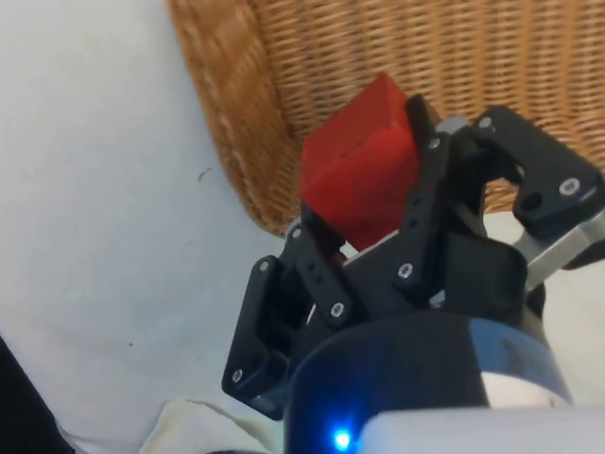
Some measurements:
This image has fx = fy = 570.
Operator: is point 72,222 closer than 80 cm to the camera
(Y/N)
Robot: Y.
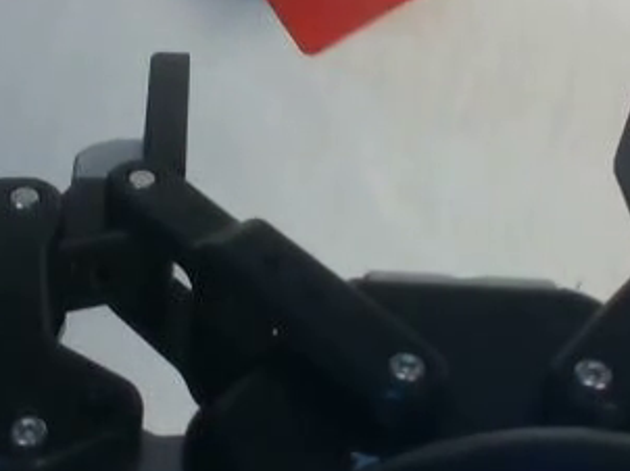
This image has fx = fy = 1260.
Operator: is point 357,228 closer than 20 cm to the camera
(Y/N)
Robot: N.
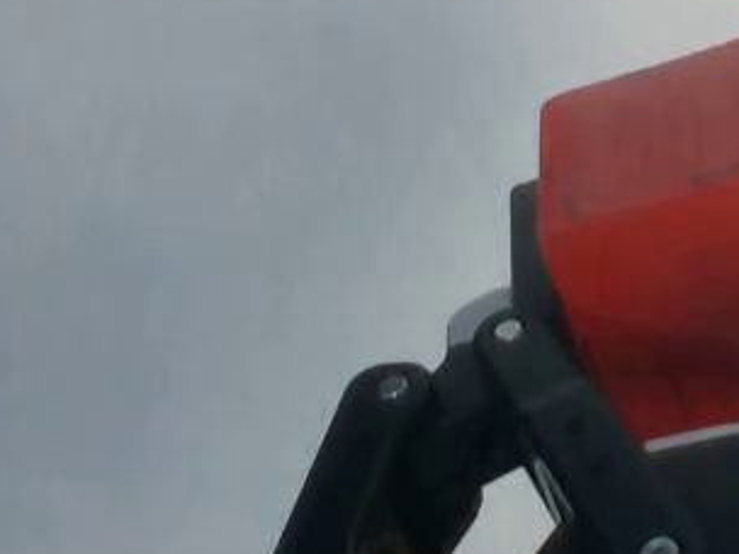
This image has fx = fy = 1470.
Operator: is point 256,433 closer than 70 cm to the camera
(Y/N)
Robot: Y.
